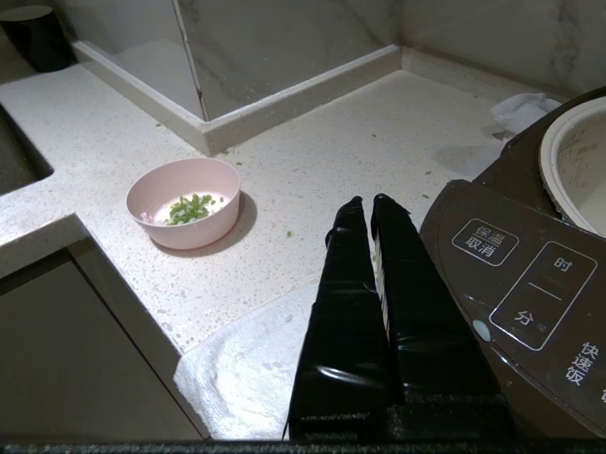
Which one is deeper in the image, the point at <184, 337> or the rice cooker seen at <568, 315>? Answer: It would be the point at <184, 337>.
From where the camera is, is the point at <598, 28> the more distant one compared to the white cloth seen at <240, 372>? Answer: Yes
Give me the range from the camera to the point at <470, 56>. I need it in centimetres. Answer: Looks like 64.3 cm.
